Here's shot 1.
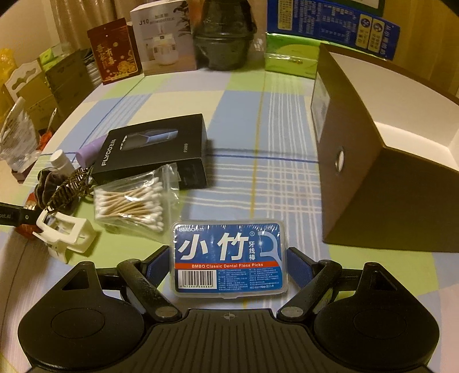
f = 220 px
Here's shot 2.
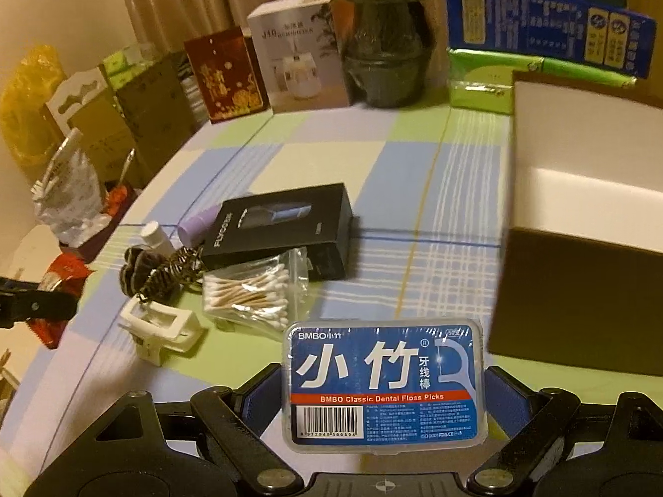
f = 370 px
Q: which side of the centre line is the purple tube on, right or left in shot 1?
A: left
